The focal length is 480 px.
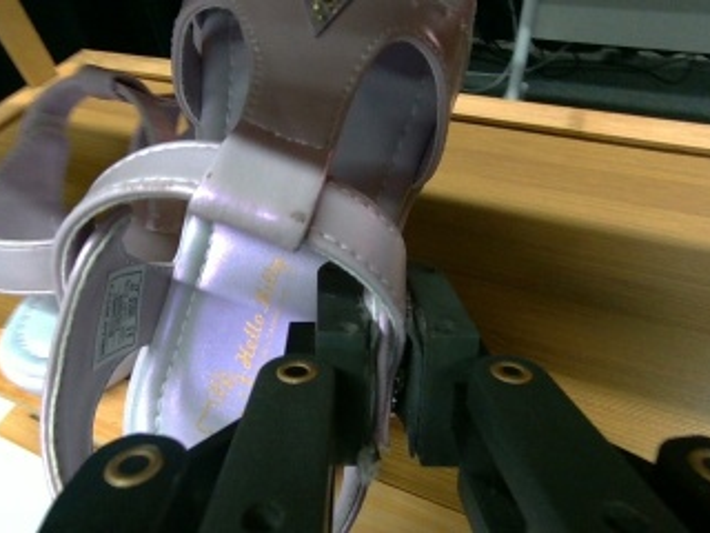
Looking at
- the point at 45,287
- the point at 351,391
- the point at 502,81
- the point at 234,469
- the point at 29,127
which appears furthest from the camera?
the point at 502,81

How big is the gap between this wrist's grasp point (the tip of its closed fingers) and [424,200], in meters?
0.112

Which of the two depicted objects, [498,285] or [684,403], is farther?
[498,285]

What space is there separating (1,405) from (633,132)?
1.530 ft

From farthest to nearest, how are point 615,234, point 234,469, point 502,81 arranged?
point 502,81 → point 615,234 → point 234,469

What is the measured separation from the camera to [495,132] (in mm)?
245

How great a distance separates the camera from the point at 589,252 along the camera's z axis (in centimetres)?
18.9

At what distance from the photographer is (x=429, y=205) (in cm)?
21.4

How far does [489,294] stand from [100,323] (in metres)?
0.130

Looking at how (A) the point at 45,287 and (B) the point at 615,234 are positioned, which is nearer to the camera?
(A) the point at 45,287

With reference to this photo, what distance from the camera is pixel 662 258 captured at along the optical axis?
18.4 centimetres

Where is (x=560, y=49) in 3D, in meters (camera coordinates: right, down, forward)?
(0.767, -0.811, 1.830)

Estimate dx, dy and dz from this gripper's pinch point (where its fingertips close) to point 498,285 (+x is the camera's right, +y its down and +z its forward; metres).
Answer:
(0.049, 0.001, 0.069)

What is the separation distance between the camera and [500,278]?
184mm

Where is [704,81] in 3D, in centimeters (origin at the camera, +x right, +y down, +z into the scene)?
(122.9, -65.3, 174.1)

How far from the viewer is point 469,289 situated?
0.182 metres

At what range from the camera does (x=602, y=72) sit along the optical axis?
1.831m

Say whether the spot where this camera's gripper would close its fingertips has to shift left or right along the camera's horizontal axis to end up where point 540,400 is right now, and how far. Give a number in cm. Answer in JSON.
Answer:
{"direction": "right", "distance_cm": 2.1}

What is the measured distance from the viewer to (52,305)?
0.535 ft

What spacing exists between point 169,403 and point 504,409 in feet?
0.352

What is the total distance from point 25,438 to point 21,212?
0.266m

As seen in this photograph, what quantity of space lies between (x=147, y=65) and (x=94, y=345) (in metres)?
0.278

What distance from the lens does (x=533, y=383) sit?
0.069 metres

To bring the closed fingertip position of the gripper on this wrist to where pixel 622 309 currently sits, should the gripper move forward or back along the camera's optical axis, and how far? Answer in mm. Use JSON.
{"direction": "forward", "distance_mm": 58}

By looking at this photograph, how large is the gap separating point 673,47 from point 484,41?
0.690m

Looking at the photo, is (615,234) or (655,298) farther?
(615,234)

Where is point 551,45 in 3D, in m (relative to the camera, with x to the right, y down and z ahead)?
(0.730, -0.824, 1.821)
